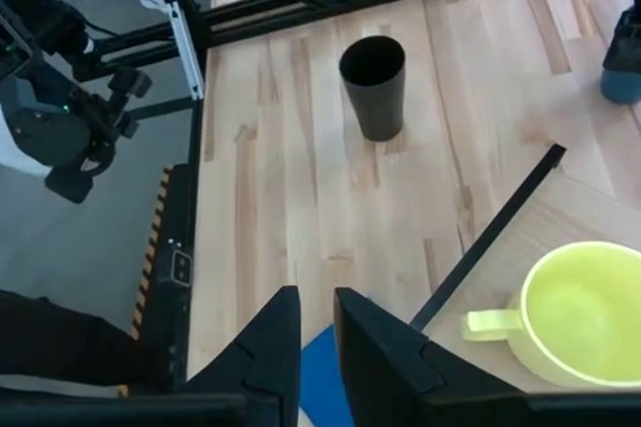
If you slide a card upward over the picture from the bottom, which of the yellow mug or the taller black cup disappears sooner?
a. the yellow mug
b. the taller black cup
a
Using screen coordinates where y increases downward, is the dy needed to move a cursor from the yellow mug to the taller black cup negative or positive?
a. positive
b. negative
b
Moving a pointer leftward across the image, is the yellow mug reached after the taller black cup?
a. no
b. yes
a
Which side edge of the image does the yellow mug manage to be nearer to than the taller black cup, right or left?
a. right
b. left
a
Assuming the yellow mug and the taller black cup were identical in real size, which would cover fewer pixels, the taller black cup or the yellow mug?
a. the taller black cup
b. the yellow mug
a
